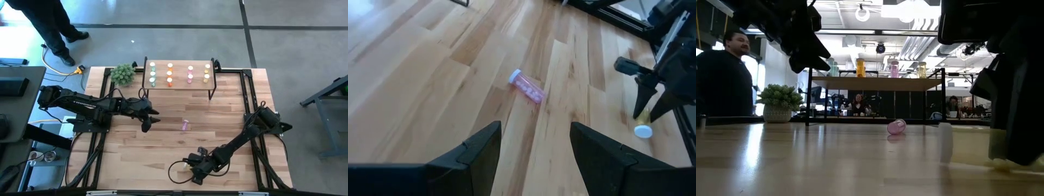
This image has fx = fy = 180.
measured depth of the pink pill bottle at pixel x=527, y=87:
295 mm
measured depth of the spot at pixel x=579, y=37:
447 mm
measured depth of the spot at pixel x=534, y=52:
363 mm
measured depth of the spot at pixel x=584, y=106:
327 mm
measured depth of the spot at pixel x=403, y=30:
290 mm
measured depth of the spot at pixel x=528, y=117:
278 mm
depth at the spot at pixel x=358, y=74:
231 mm
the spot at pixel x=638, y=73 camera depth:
323 mm
